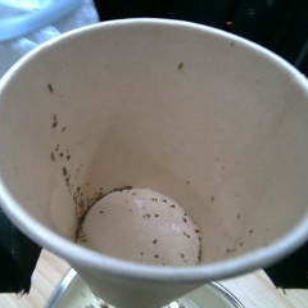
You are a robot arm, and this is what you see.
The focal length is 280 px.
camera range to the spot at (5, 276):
6.3 cm
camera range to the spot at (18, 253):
6.2 cm
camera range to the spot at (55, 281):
30.8 cm
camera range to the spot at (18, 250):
6.1 cm
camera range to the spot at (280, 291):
35.7 cm
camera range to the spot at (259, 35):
185.9 cm
